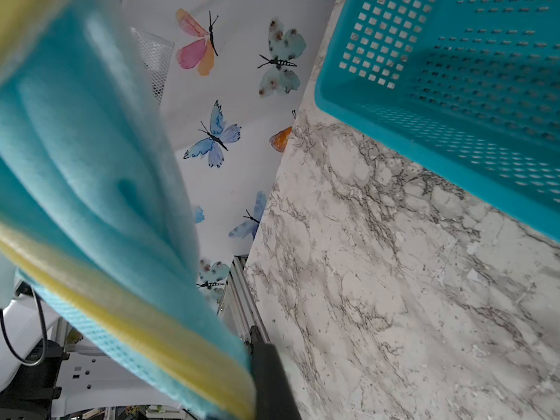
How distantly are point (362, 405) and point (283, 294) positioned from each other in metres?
0.226

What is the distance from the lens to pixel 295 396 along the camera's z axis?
0.515m

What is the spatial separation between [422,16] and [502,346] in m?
0.328

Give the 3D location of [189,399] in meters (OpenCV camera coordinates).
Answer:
(-0.021, 0.040, 0.071)

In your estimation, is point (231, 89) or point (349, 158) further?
point (231, 89)

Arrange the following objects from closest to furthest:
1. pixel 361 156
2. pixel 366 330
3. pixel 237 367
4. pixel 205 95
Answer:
pixel 237 367 < pixel 366 330 < pixel 361 156 < pixel 205 95

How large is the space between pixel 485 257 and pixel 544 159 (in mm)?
89

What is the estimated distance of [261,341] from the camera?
0.626m

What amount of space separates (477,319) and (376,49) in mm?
288

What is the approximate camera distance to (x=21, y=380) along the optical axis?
14.58 inches

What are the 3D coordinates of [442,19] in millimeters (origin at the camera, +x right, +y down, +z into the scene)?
(185, -205, 370)

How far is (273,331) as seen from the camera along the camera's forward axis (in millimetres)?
608

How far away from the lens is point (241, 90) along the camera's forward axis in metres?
0.658

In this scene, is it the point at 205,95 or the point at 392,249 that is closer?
the point at 392,249

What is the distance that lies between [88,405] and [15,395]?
0.294 feet

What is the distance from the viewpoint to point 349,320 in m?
0.438

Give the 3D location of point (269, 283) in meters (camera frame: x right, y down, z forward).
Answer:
(-0.024, 0.138, 0.644)

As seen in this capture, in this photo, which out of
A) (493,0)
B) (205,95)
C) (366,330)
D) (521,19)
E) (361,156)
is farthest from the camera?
(205,95)

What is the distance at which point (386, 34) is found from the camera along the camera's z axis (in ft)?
1.235

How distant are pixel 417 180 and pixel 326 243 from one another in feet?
0.559

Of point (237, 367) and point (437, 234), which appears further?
point (437, 234)

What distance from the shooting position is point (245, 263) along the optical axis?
762 millimetres

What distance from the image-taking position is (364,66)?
387 millimetres
